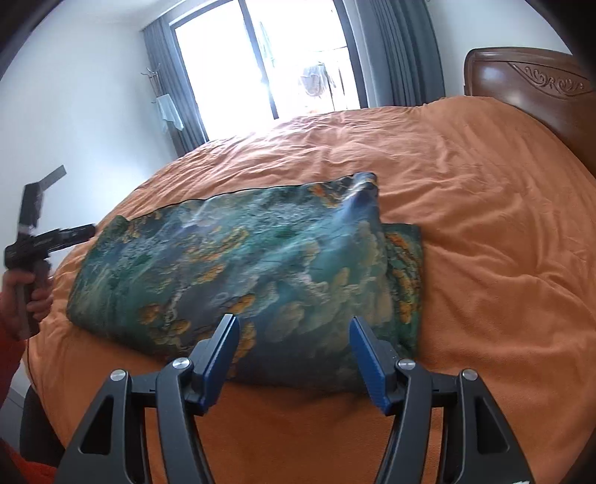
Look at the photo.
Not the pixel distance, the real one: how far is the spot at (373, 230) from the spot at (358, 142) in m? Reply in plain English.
approx 0.551 m
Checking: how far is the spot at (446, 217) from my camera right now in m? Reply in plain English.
Somewhere near 0.267 m.
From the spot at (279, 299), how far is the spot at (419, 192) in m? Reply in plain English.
roughly 0.303 m
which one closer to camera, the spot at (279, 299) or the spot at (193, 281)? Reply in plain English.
I'd say the spot at (279, 299).
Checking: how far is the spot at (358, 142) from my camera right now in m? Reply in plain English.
0.627 m.
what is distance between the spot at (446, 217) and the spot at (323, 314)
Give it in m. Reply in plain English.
That's roughly 0.240 m.
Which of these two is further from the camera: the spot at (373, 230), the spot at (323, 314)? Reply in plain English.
The spot at (373, 230) is further.
